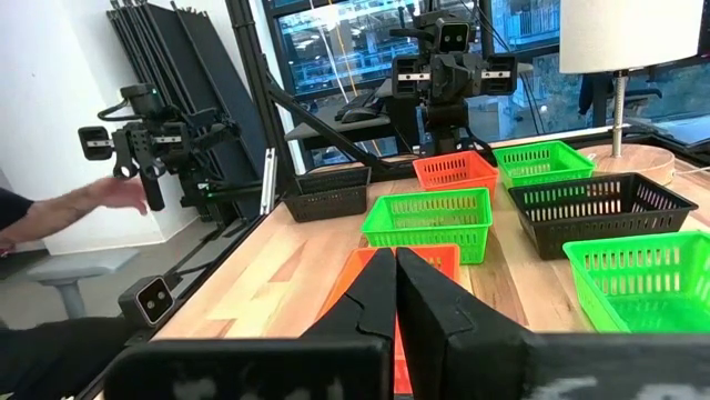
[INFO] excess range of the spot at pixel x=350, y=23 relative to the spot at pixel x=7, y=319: 1.3 meters.
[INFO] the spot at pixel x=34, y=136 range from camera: 2.3 meters.
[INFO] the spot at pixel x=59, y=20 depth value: 2.1 meters.
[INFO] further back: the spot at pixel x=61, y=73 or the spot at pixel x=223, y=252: The spot at pixel x=61, y=73.
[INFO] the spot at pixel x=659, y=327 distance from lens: 0.3 meters.
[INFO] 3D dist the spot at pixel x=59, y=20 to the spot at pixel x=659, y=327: 2.9 meters.
